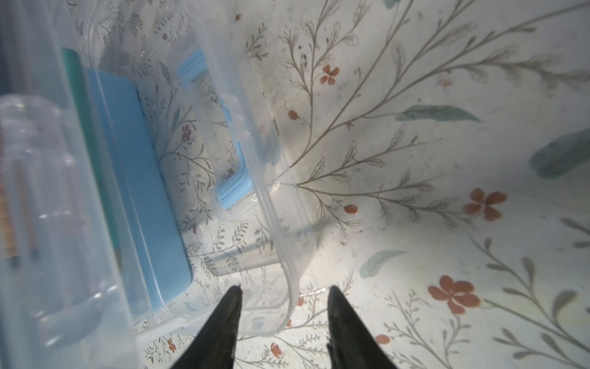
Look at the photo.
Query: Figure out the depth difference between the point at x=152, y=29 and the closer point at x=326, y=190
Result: Roughly 8.5 cm.
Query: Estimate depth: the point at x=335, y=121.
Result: It's 13.1 cm away.
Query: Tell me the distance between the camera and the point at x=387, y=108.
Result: The point at x=387, y=108 sits about 11.4 cm away.
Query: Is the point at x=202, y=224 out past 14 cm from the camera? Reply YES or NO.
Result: YES
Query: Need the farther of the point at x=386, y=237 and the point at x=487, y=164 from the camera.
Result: I'd go with the point at x=386, y=237.
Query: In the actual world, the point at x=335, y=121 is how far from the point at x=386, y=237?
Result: It comes to 7.3 cm.
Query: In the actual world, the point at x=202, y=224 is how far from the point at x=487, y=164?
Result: They're about 21.9 cm apart.
